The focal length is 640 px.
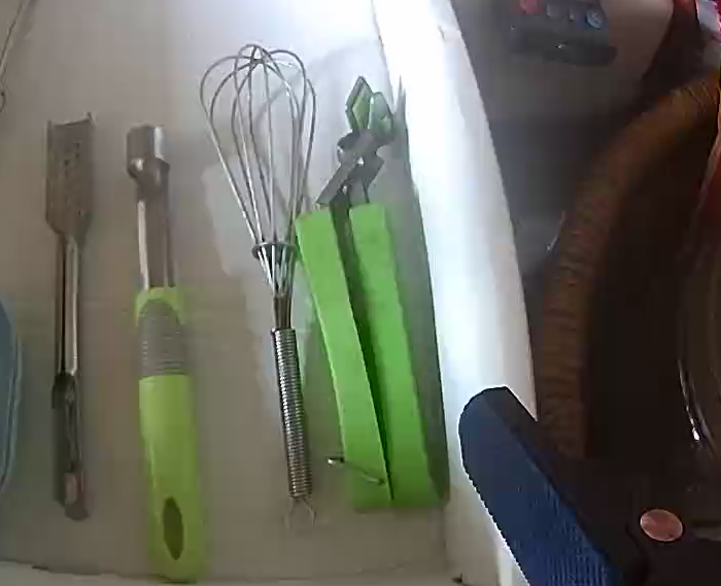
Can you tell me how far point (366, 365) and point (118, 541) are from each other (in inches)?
4.85

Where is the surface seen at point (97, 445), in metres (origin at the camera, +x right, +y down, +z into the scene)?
(-0.107, 0.067, 0.246)

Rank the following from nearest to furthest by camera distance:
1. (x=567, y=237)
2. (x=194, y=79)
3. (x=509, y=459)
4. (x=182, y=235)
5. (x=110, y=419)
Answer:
(x=509, y=459)
(x=567, y=237)
(x=110, y=419)
(x=182, y=235)
(x=194, y=79)

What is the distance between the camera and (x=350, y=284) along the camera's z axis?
253 mm

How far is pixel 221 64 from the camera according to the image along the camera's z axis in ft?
1.032

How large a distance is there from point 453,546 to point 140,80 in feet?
0.895

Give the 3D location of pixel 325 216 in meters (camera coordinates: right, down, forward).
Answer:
(-0.014, -0.031, 0.258)

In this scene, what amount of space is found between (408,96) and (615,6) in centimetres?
10.0

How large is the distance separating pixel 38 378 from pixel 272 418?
105mm

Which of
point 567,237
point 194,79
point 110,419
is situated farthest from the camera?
point 194,79

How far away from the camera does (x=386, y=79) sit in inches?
12.16

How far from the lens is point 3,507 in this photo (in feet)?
0.764

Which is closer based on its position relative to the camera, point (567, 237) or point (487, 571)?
point (487, 571)

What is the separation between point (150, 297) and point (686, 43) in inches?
11.15

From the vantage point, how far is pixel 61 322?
0.257 m

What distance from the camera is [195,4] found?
0.330m

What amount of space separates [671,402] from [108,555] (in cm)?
21.9

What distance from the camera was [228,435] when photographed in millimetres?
252

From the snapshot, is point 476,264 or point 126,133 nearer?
point 476,264

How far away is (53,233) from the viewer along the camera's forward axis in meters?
0.278

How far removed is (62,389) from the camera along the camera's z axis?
9.72 inches

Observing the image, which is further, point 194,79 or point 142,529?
point 194,79

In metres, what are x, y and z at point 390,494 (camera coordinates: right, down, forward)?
(0.014, 0.074, 0.227)
